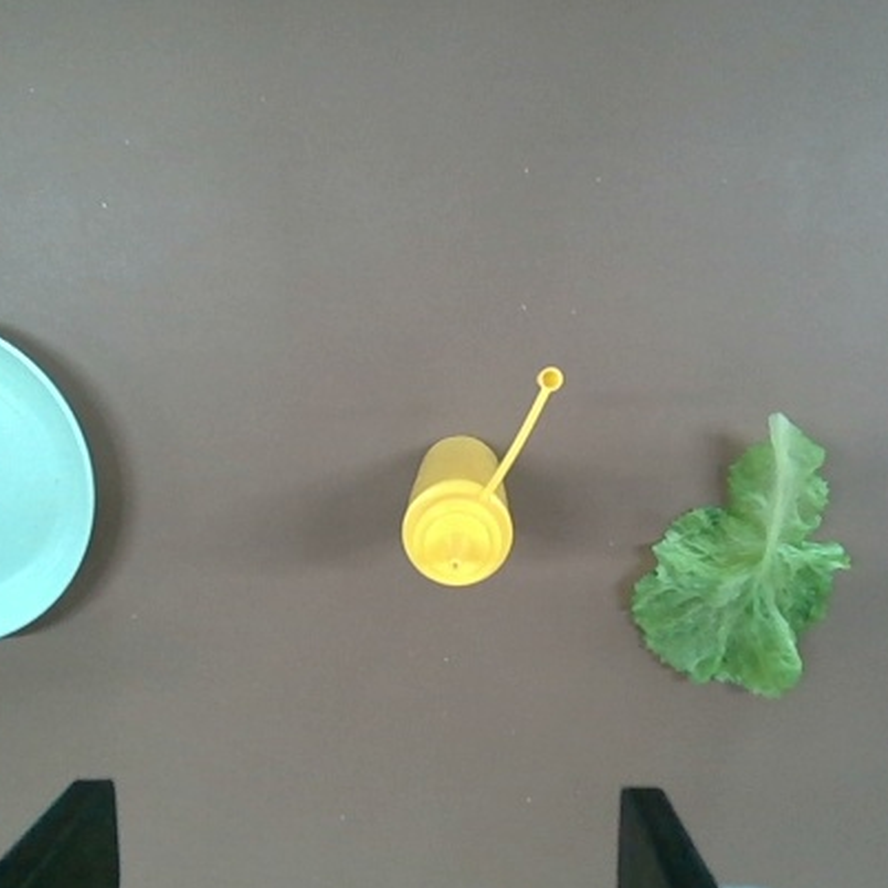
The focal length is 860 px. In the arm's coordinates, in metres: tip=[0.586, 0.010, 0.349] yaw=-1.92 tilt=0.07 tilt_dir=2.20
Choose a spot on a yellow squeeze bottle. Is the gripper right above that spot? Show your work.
Yellow squeeze bottle: pixel (458, 533)
Where the gripper would land: (421, 550)
Gap right in the image ≈ 0.016 m
Gap up in the image ≈ 0.008 m
Image right, in the arm's axes = (cos(yaw), sin(yaw)) = (cos(-1.92), sin(-1.92)) = (-0.342, -0.940)
Image up, in the arm's axes = (-sin(yaw), cos(yaw)) = (0.940, -0.342)
Move = gap right * image right + gap up * image up = 0.016 * (-0.342, -0.940) + 0.008 * (0.940, -0.342) = (0.002, -0.018) m
Target = tip + move = (0.586, 0.010) + (0.002, -0.018) = (0.588, -0.008) m
Length of the move = sqrt(0.002^2 + (-0.018)^2) = 0.018 m
Lined up (within 0.02 m)? 0.018 < 0.02, so yes
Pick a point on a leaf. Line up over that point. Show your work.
Leaf: pixel (727, 601)
Where the gripper would land: (421, 550)
Gap right in the image ≈ 0.173 m
Gap up in the image ≈ -0.066 m
Image right, in the arm's axes = (cos(yaw), sin(yaw)) = (cos(-1.92), sin(-1.92)) = (-0.342, -0.940)
Image up, in the arm's axes = (-sin(yaw), cos(yaw)) = (0.940, -0.342)
Move = gap right * image right + gap up * image up = 0.173 * (-0.342, -0.940) + (-0.066) * (0.940, -0.342) = (-0.121, -0.140) m
Target = tip + move = (0.586, 0.010) + (-0.121, -0.140) = (0.465, -0.130) m
Length of the move = sqrt((-0.121)^2 + (-0.140)^2) = 0.185 m
Lined up to begin with (within 0.02 m)? 0.185 >= 0.02, so no
